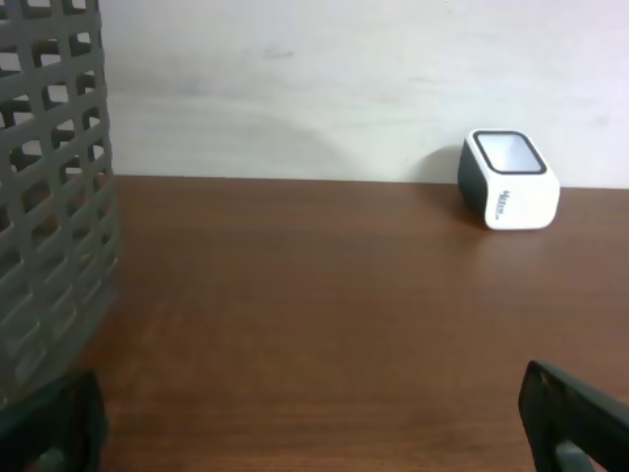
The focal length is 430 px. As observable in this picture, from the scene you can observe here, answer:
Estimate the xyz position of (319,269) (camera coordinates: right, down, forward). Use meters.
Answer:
(0.005, 0.034, 0.431)

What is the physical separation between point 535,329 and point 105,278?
0.363 meters

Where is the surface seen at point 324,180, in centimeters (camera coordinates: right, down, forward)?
(1.5, -8.3, 63.3)

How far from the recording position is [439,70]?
55.7cm

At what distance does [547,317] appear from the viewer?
378 millimetres

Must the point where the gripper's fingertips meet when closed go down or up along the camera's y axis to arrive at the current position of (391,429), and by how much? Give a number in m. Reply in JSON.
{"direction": "down", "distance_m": 0.092}

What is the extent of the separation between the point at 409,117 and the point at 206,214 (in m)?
0.305

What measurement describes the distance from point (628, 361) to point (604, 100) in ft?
1.317

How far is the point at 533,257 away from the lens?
46.6 cm

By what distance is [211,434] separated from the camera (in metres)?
0.267

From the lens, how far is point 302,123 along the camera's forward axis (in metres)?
0.592

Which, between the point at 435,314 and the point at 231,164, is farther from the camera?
the point at 231,164

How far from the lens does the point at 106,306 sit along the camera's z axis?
358 mm

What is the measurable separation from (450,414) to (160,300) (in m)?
0.254

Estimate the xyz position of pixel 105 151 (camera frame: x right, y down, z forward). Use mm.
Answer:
(-151, -61, 307)

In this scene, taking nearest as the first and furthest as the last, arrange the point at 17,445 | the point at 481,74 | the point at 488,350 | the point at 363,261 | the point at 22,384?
1. the point at 17,445
2. the point at 22,384
3. the point at 488,350
4. the point at 363,261
5. the point at 481,74

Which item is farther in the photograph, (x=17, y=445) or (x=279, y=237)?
(x=279, y=237)

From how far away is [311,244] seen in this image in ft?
1.548

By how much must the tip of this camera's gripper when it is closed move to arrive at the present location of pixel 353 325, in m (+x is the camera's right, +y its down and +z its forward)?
(0.034, 0.042, 0.265)

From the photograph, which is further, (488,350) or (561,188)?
(561,188)

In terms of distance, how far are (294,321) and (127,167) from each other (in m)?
0.405

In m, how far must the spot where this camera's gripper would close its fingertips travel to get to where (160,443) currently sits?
0.212

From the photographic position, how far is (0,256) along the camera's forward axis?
0.208 meters

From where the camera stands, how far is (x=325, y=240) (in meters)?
0.481

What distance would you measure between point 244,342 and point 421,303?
0.164 m

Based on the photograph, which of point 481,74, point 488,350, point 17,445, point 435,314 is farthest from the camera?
point 481,74

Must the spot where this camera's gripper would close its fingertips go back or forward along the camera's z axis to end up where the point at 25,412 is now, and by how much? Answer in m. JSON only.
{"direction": "back", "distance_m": 0.024}
